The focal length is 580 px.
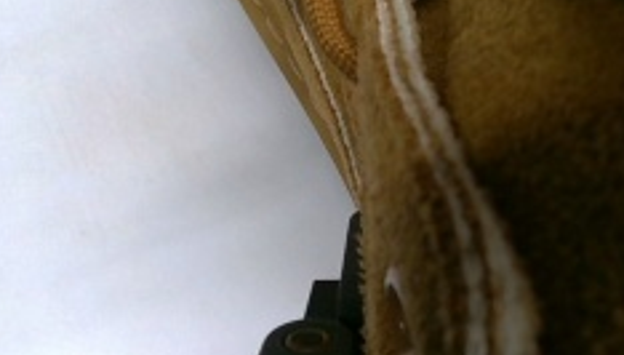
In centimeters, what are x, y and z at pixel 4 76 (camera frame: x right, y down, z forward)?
(-9.1, -3.0, 19.1)

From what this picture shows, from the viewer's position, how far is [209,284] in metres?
0.191

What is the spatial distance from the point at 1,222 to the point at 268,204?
8.4 cm

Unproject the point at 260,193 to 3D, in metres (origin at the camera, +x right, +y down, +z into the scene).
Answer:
(-0.016, 0.005, 0.186)

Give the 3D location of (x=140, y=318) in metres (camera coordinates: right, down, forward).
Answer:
(-0.055, 0.046, 0.194)

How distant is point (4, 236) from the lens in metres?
0.196

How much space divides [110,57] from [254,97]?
0.044 m

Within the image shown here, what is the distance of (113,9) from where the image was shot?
0.186m

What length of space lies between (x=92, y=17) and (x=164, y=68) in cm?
2.5

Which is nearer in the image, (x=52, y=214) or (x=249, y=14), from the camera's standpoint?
(x=249, y=14)

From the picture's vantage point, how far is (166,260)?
19.2 centimetres

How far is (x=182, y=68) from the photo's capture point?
0.608 ft

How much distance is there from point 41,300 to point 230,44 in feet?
0.334

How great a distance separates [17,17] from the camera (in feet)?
0.619

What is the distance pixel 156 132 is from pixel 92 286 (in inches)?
2.14

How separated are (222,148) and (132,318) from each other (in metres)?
0.064

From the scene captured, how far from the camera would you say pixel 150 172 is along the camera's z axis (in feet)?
0.621

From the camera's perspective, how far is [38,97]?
0.190 metres

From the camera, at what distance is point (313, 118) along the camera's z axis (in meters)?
0.175

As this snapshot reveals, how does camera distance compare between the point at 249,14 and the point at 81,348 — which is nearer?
the point at 249,14
